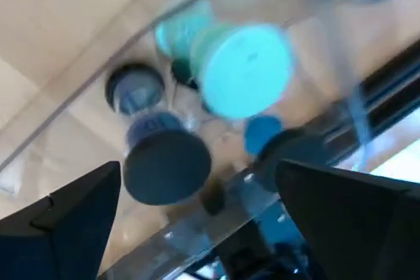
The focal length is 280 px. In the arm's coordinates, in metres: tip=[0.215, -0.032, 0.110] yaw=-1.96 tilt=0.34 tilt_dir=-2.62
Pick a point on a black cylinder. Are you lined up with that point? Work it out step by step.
Black cylinder: at (165, 165)
Where the gripper would land: (180, 132)
Error right in the picture ≈ -0.008 m
Error up in the picture ≈ -0.016 m
Picture right, in the arm's axes = (cos(yaw), sin(yaw)) = (cos(-1.96), sin(-1.96)) = (-0.379, -0.925)
Picture up, in the arm's axes = (-sin(yaw), cos(yaw)) = (0.925, -0.379)
Move = error right × picture right + error up × picture up = -0.008 × (-0.379, -0.925) + (-0.016) × (0.925, -0.379) = (-0.012, 0.013) m
Target = tip + move = (0.215, -0.032) + (-0.012, 0.013) = (0.203, -0.019) m
Distance to move = √((-0.012)² + 0.013²) = 0.018 m
Lined up (within 0.02 m)? 0.018 < 0.02, so yes
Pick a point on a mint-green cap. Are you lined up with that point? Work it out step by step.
Mint-green cap: at (241, 68)
Where the gripper would land: (180, 132)
Error right in the picture ≈ 0.026 m
Error up in the picture ≈ 0.031 m
Picture right, in the arm's axes = (cos(yaw), sin(yaw)) = (cos(-1.96), sin(-1.96)) = (-0.379, -0.925)
Picture up, in the arm's axes = (-sin(yaw), cos(yaw)) = (0.925, -0.379)
Move = error right × picture right + error up × picture up = 0.026 × (-0.379, -0.925) + 0.031 × (0.925, -0.379) = (0.019, -0.036) m
Target = tip + move = (0.215, -0.032) + (0.019, -0.036) = (0.234, -0.068) m
Distance to move = √(0.019² + (-0.036)²) = 0.041 m
Lined up (within 0.02 m)? 0.041 ≥ 0.02, so no
